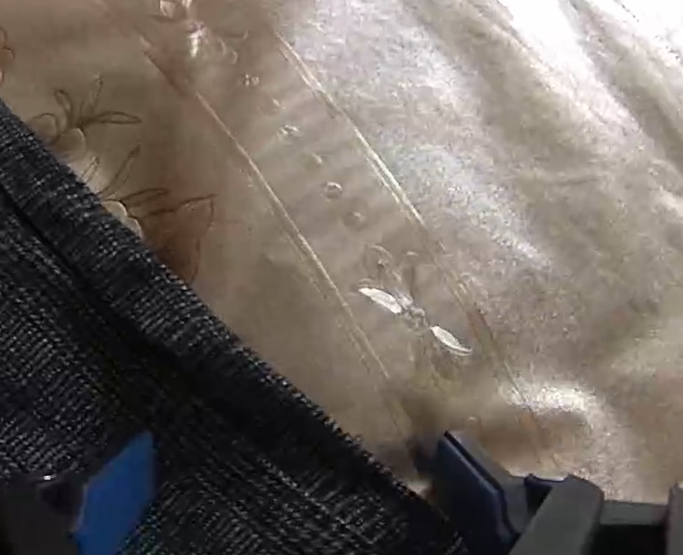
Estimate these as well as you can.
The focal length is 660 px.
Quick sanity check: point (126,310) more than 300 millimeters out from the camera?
no
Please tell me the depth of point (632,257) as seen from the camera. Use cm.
approx. 17.8 centimeters
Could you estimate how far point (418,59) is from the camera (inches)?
approx. 7.7 inches
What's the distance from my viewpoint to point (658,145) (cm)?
approx. 20.0 centimeters
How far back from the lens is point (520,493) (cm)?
approx. 9.9 centimeters
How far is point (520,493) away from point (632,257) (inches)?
approx. 4.1 inches
